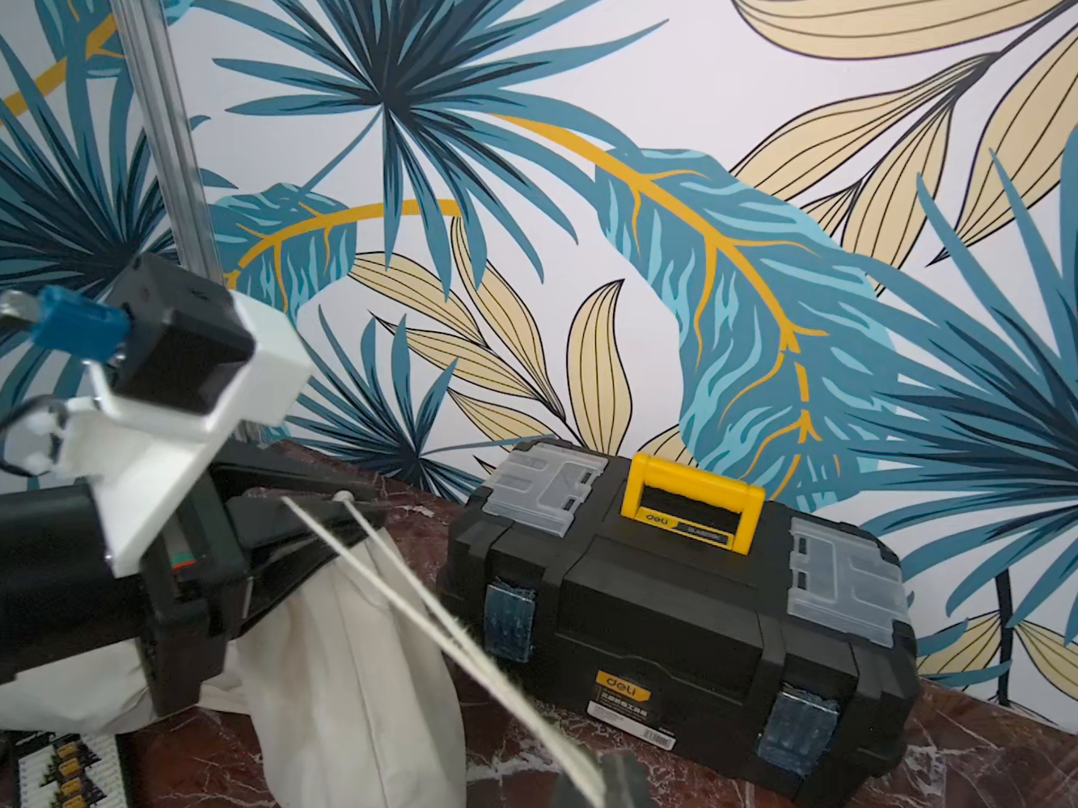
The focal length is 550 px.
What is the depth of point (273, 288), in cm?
73.8
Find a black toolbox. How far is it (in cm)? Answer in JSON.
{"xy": [748, 658], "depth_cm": 43.1}
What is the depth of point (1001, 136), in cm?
43.4
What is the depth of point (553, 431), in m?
0.690
